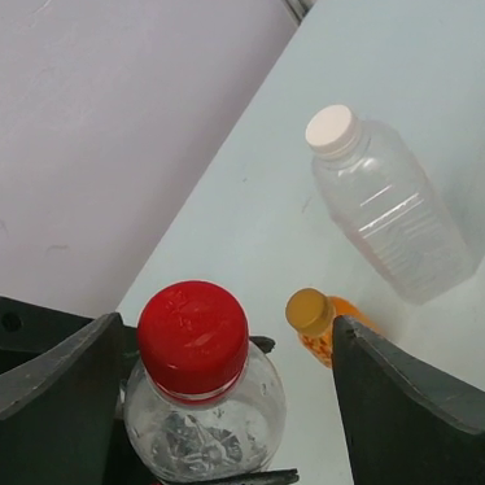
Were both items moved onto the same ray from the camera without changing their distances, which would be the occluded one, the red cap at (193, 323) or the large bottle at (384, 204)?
The large bottle.
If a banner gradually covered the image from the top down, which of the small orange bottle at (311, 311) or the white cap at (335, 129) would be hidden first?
The white cap.
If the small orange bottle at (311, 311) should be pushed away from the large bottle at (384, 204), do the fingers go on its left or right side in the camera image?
Right.
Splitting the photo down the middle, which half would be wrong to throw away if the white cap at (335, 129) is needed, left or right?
Right.
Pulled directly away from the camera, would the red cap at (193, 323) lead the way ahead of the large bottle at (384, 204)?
No.
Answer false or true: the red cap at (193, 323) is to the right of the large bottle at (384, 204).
False.
